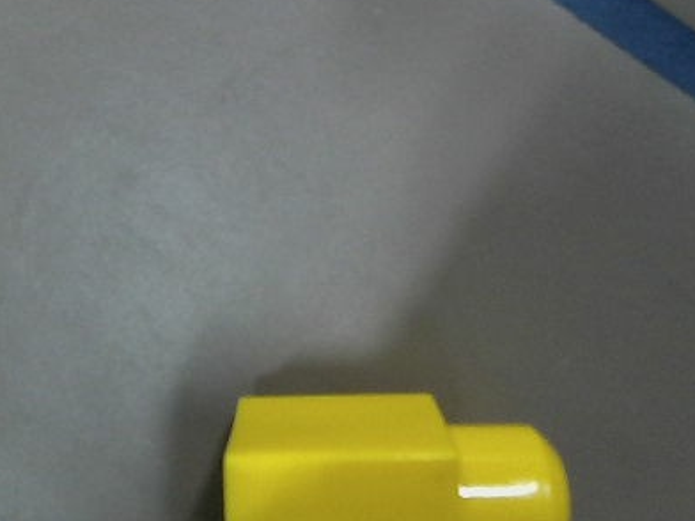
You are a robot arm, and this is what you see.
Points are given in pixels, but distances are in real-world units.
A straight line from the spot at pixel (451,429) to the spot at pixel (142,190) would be 7.4 centimetres long.
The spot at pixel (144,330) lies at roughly 16.3 centimetres from the camera.
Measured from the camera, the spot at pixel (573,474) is 16.9 centimetres away.
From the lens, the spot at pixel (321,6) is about 15.4 centimetres away.
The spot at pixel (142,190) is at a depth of 15.9 centimetres.
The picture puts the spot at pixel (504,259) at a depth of 16.2 centimetres.
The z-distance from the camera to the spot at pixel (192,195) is 15.9 centimetres.
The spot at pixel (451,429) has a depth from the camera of 14.9 centimetres.
